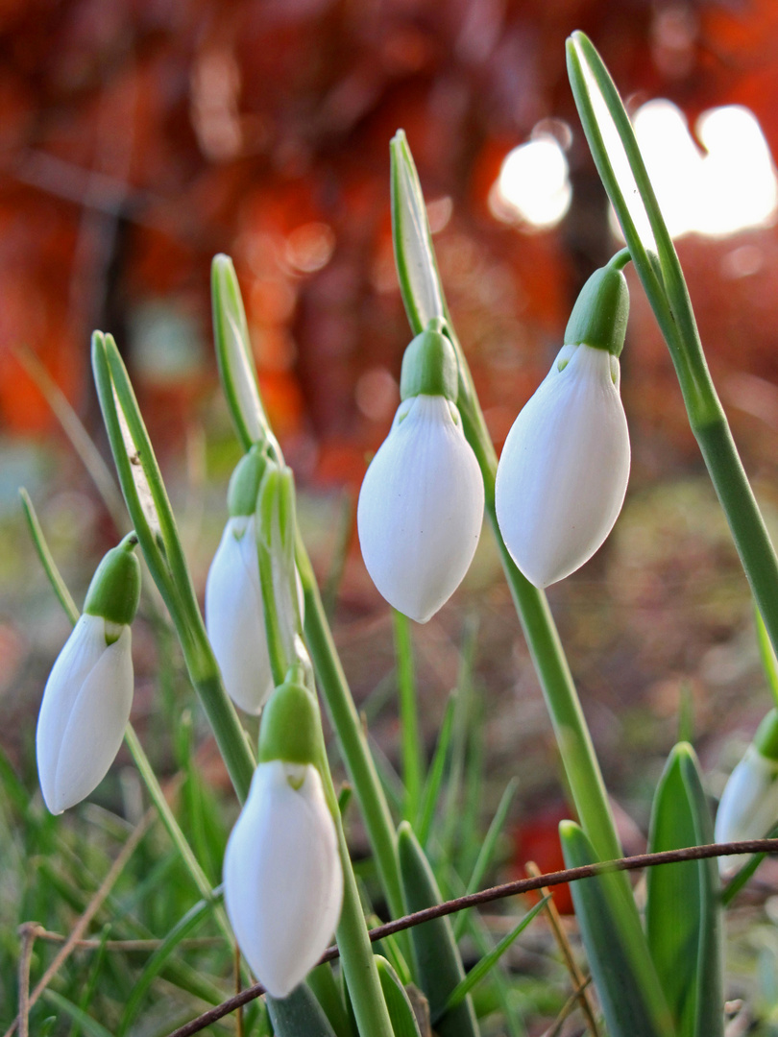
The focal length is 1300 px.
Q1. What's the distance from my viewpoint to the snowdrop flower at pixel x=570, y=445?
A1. 3.7 inches

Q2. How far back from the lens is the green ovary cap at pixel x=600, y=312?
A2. 3.9 inches

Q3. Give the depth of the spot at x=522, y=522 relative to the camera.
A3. 3.7 inches

